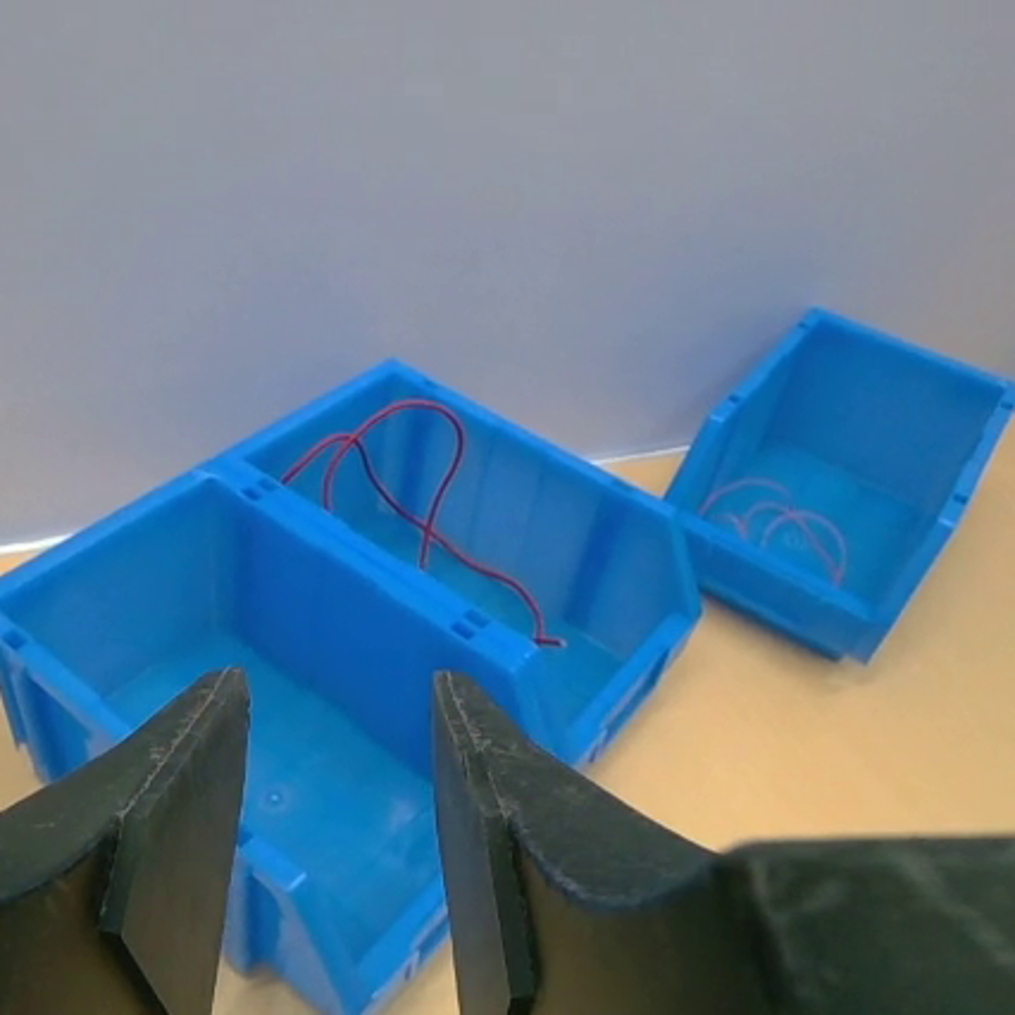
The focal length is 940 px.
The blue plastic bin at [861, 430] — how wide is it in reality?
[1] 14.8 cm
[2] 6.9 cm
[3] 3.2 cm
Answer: 1
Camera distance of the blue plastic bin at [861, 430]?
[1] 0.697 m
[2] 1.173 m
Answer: 1
